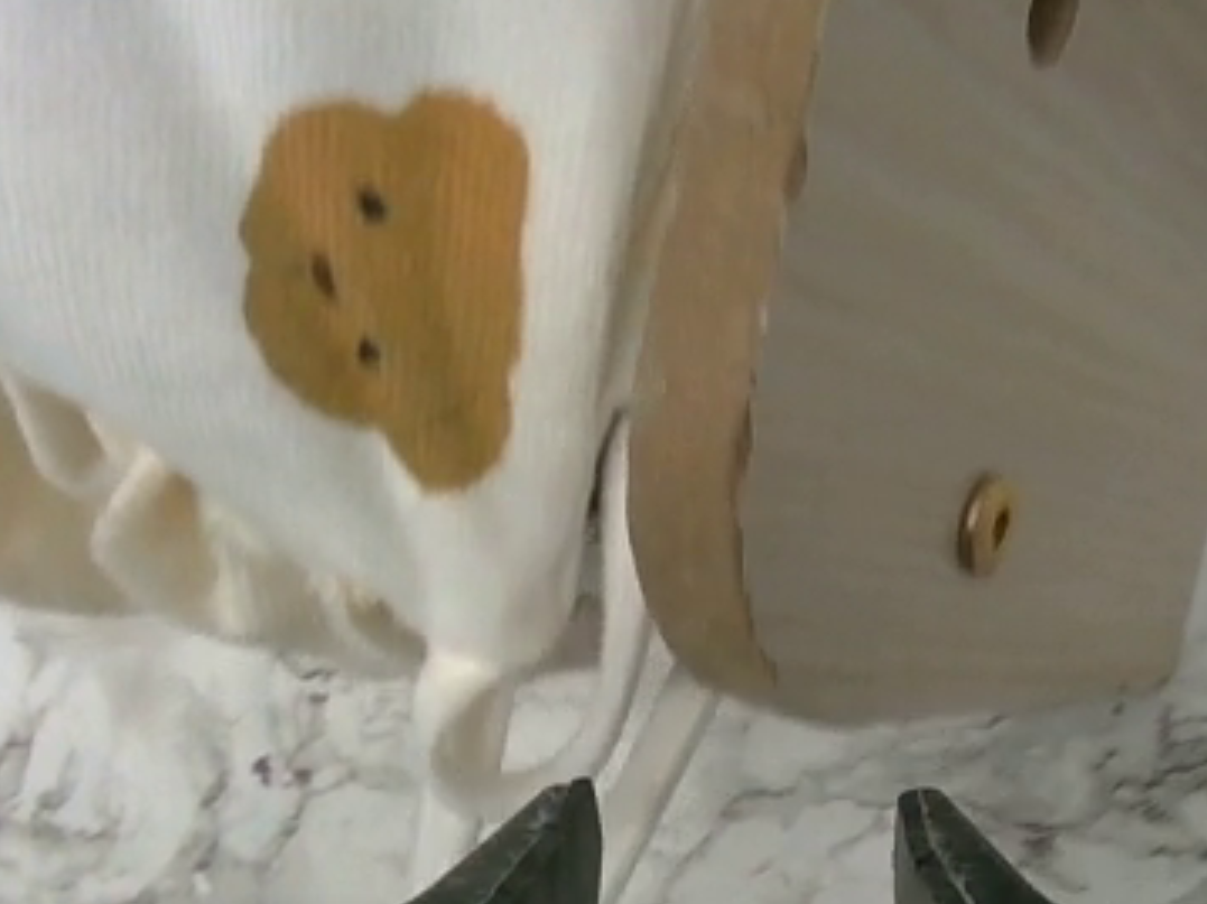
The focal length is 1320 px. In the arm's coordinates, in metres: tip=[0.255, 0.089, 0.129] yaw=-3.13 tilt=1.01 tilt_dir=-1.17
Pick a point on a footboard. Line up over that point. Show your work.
Footboard: at (1003, 334)
Spot straight below the gripper: (1090, 761)
Gap right in the image ≈ 0.028 m, after correcting for the viewing angle (in raw pixels, the point is left of the landing spot)
Gap up in the image ≈ 0.053 m
Image right, in the arm's axes = (cos(yaw), sin(yaw)) = (cos(-3.13), sin(-3.13)) = (-1.000, -0.012)
Image up, in the arm's axes = (-sin(yaw), cos(yaw)) = (0.012, -1.000)
Move = gap right · image right + gap up · image up = 0.028 · (-1.000, -0.012) + 0.053 · (0.012, -1.000) = (-0.027, -0.053) m
Goal = tip + move = (0.255, 0.089) + (-0.027, -0.053) = (0.228, 0.036) m
Distance to move = √((-0.027)² + (-0.053)²) = 0.059 m
Lined up to begin with (within 0.02 m)? 0.059 ≥ 0.02, so no
